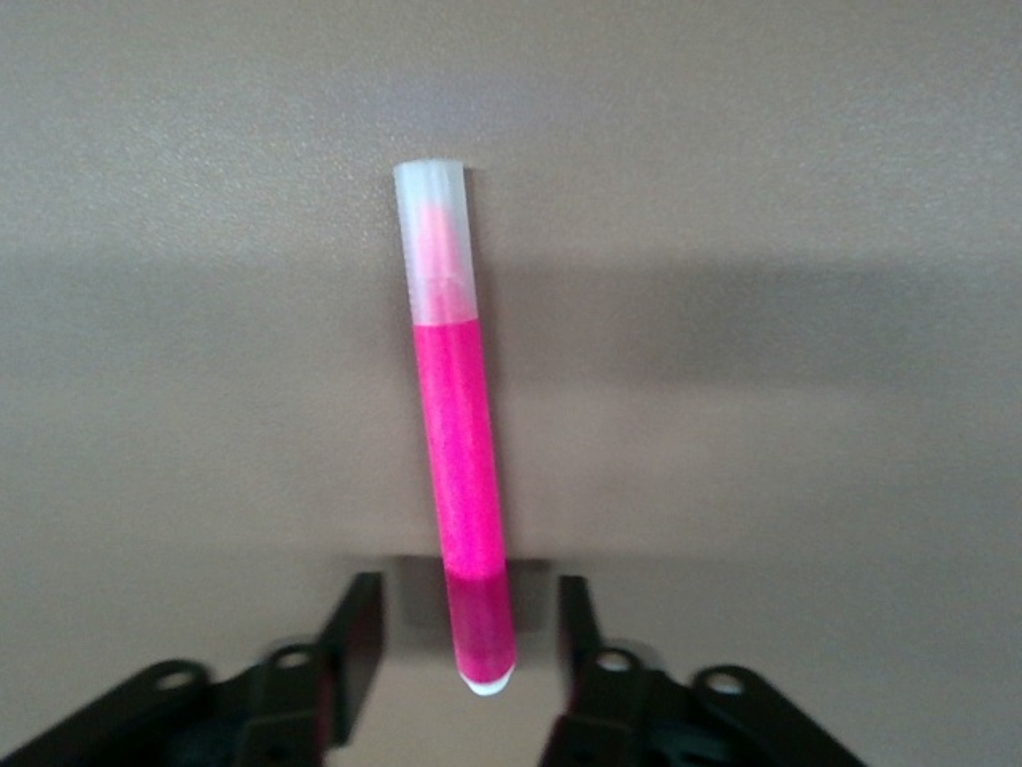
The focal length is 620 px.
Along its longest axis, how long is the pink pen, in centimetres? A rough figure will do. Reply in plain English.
Around 13 centimetres, longest side.
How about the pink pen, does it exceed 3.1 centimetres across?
No
